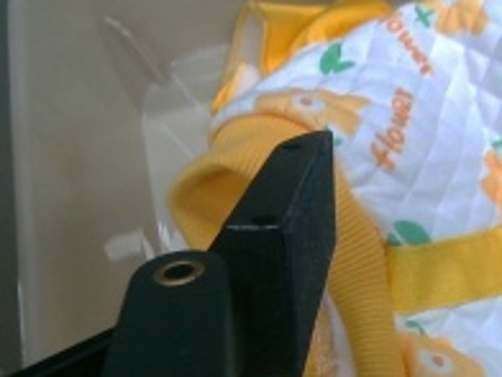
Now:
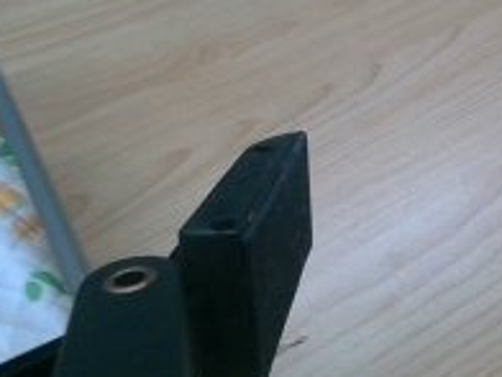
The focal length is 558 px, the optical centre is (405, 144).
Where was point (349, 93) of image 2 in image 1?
out of view
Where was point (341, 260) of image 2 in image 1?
out of view
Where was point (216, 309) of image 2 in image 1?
on the gripper
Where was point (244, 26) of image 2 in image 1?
out of view
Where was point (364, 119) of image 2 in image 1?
out of view
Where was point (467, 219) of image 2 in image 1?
out of view
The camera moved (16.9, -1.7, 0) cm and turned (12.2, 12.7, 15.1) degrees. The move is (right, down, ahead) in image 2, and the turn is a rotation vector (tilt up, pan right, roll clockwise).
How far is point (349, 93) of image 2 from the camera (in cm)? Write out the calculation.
In image 1: out of view, so can't triangulate
Depth by eye ≈ 31.2 cm
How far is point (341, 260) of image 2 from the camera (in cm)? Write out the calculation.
In image 1: out of view, so can't triangulate
Depth by eye ≈ 25.0 cm
